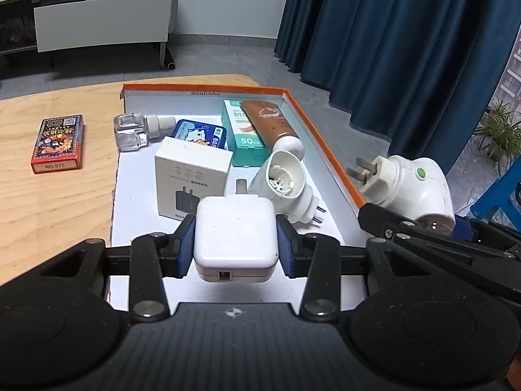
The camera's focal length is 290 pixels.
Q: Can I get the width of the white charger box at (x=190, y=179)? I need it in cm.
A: Approximately 5.7 cm
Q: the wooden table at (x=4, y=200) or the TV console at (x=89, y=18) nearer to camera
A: The wooden table
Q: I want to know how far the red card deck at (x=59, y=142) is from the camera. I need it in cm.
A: Approximately 29.1 cm
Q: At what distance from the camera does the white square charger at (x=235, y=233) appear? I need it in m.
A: Approximately 0.131 m
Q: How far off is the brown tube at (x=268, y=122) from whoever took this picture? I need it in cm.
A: Approximately 31.5 cm
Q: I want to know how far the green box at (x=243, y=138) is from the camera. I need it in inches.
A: Approximately 12.8 in
